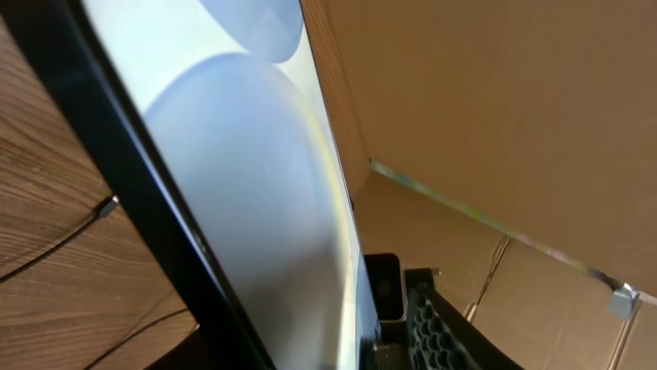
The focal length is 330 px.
How far do you reckon the pale screen seen at 246,185 is from the spot at 416,127? Write numbers in words. Sixty-eight centimetres.
How far do you reckon the spot at 565,231 is from the spot at 336,82? Write numbers in words. Fifty-nine centimetres.
How far do you reckon the spot at 370,148 is from the spot at 592,190? Write numbers in words. Fifty-two centimetres.
